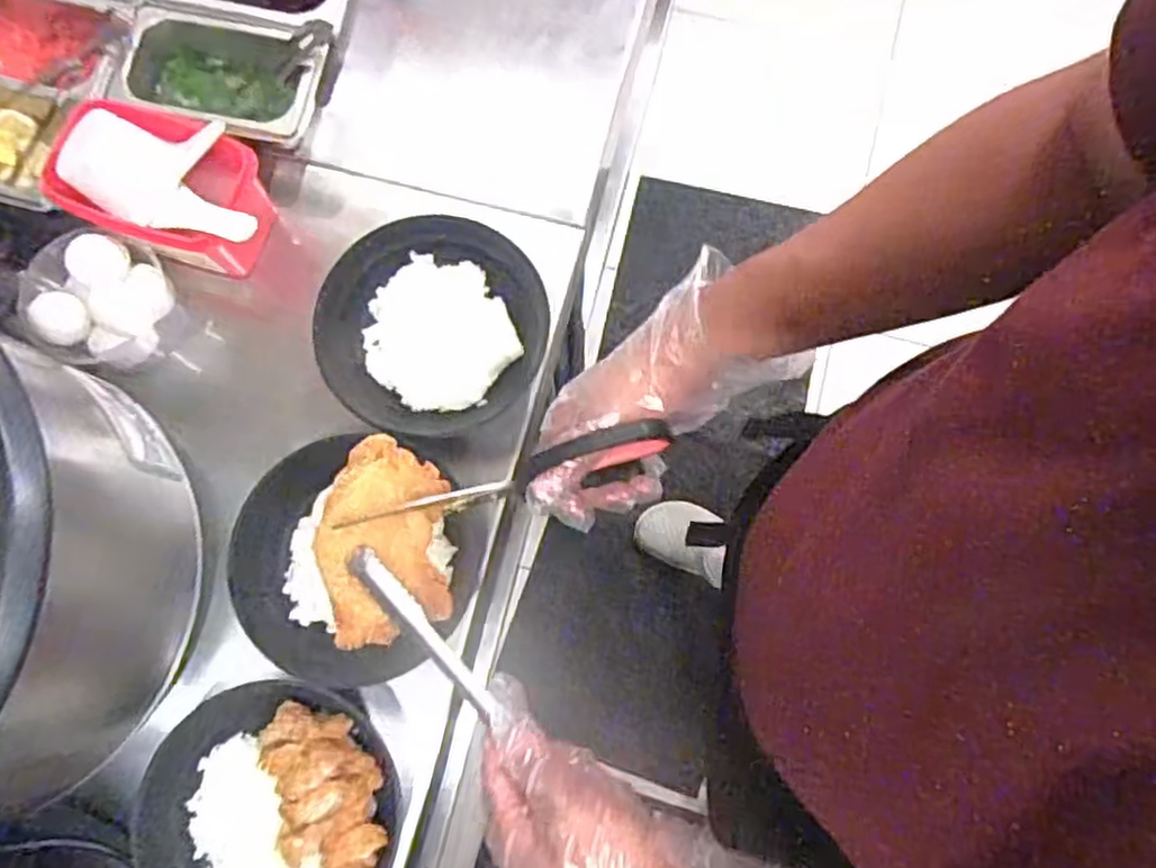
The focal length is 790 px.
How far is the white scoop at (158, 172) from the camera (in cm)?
64.0
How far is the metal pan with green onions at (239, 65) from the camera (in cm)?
70.9
